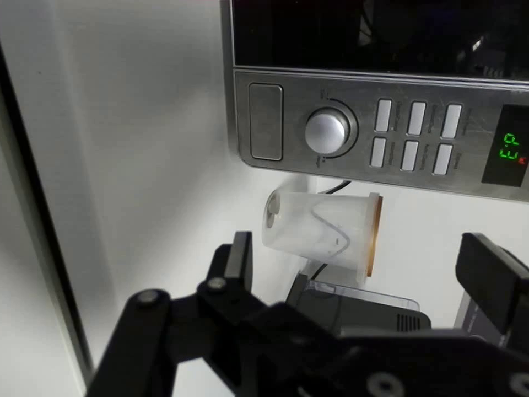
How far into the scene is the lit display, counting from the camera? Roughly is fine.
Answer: 25 centimeters
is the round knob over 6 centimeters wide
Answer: no
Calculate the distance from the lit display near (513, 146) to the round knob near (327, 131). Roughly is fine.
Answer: 12 centimeters
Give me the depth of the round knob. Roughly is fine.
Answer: 27 centimeters
